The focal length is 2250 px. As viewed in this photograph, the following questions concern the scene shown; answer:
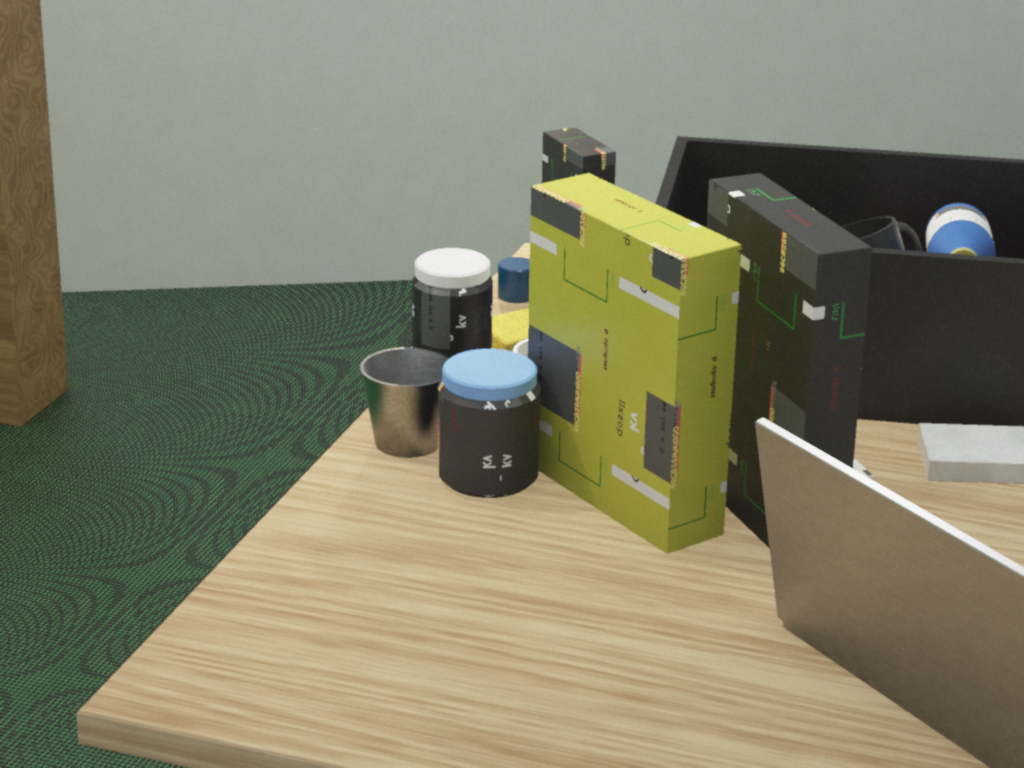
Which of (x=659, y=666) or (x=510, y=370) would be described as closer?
(x=659, y=666)

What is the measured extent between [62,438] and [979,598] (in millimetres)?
2826

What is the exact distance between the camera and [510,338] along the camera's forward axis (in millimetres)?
2236

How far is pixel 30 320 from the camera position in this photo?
13.532 feet

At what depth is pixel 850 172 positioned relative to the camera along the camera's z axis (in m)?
2.337

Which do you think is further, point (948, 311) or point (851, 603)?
point (948, 311)

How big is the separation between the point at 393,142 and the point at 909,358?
272.6 cm

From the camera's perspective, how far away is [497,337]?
2.240 m

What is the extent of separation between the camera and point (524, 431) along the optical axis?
1.957 meters

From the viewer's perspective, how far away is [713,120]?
478.7cm

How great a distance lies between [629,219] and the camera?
1.858 metres

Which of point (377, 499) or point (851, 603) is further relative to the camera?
point (377, 499)

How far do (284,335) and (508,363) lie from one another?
262.9cm

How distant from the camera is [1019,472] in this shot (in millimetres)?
2013

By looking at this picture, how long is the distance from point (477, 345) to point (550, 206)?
0.241m

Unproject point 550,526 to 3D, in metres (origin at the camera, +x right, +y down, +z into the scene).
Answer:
(0.033, 0.122, 1.931)

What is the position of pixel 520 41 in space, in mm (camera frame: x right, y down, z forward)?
(18, -710, 4658)

